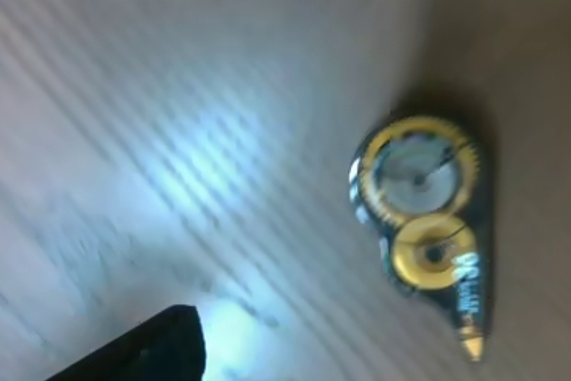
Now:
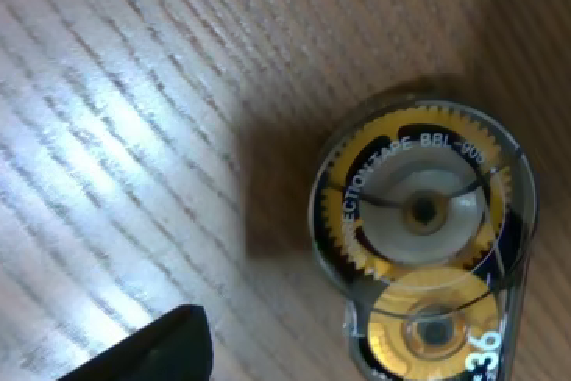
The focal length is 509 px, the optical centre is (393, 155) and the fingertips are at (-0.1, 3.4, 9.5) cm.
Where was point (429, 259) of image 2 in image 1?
[426, 210]
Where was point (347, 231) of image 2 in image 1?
[375, 196]
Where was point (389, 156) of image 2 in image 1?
[394, 149]
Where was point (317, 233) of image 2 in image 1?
[358, 197]
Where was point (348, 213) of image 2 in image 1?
[375, 184]
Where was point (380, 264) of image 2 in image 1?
[398, 215]
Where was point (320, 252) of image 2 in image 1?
[364, 210]
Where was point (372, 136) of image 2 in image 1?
[384, 139]
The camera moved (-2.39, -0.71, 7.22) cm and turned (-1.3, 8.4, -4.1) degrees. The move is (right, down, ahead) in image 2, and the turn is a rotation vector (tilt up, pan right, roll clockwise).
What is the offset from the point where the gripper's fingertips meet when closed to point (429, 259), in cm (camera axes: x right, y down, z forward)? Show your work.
In image 1: (426, 210)
Lens distortion: small
With the camera's turn undone = (426, 210) rotated by (1.3, -8.4, 4.1) degrees = (348, 198)
Parallax in x = 348 − 429 = -81 px
Pixels from centre = 348 − 393 = -45 px
Depth = (focal length × move right − pixels from centre × move ahead) / parallax = (509 × (-2.39) − (-45) × 7.22) / (-81) = (-1216.51 − (-324.9)) / (-81) = -891.61 / (-81) = 11.0 cm
Right of the camera = (x − centre x) × depth / focal length = (429 − 393) × 11.0 / 509 = 0.8 cm
Down from the camera = (y − centre y) × depth / focal length = (259 − 155) × 11.0 / 509 = 2.2 cm
Offset = (right, down, depth) − fingertips = (0.8, 2.2, 11.0) − (-0.1, 3.4, 9.5) = (0.9, -1.2, 1.5) cm
Would closing now pinch that exact spot? no
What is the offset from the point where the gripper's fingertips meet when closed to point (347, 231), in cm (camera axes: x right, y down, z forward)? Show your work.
In image 1: (375, 196)
Lens distortion: small
With the camera's turn undone = (375, 196) rotated by (1.3, -8.4, 4.1) degrees = (297, 181)
Parallax in x = 297 − 347 = -50 px
Pixels from centre = 297 − 393 = -96 px
Depth = (focal length × move right − pixels from centre × move ahead) / parallax = (509 × (-2.39) − (-96) × 7.22) / (-50) = (-1216.51 − (-693.12)) / (-50) = -523.39 / (-50) = 10.5 cm
Right of the camera = (x − centre x) × depth / focal length = (347 − 393) × 10.5 / 509 = -0.9 cm
Down from the camera = (y − centre y) × depth / focal length = (231 − 155) × 10.5 / 509 = 1.6 cm
Offset = (right, down, depth) − fingertips = (-0.9, 1.6, 10.5) − (-0.1, 3.4, 9.5) = (-0.8, -1.8, 1.0) cm
Would closing now pinch that exact spot? no
